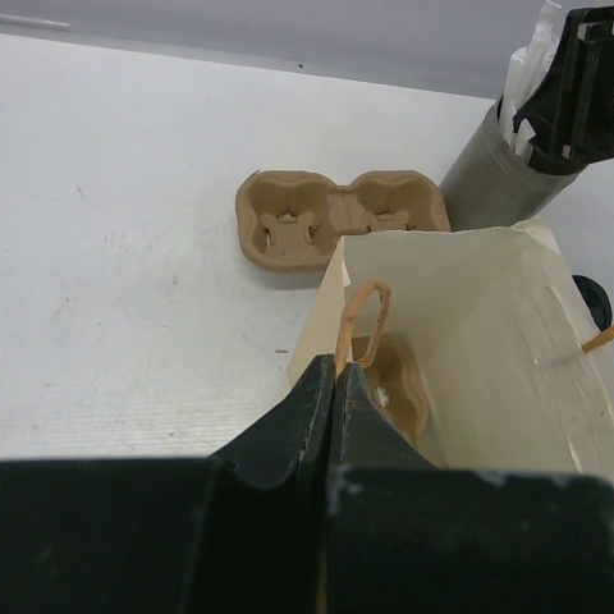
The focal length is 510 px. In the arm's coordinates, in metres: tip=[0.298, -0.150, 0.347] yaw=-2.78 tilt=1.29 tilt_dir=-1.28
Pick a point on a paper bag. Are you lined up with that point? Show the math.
Paper bag: pixel (491, 316)
Where the gripper would land, going straight down: (258, 470)
Error right in the picture: about 0.130 m
Error up in the picture: about 0.084 m
Picture right, in the arm's axes = (cos(yaw), sin(yaw)) = (cos(-2.78), sin(-2.78)) = (-0.935, -0.354)
Picture up, in the arm's axes = (-sin(yaw), cos(yaw)) = (0.354, -0.935)
Move = error right * picture right + error up * picture up = 0.130 * (-0.935, -0.354) + 0.084 * (0.354, -0.935) = (-0.092, -0.125) m
Target = tip + move = (0.298, -0.150) + (-0.092, -0.125) = (0.206, -0.275) m
Length of the move = sqrt((-0.092)^2 + (-0.125)^2) = 0.155 m
Lined up (within 0.02 m)? 0.155 >= 0.02, so no
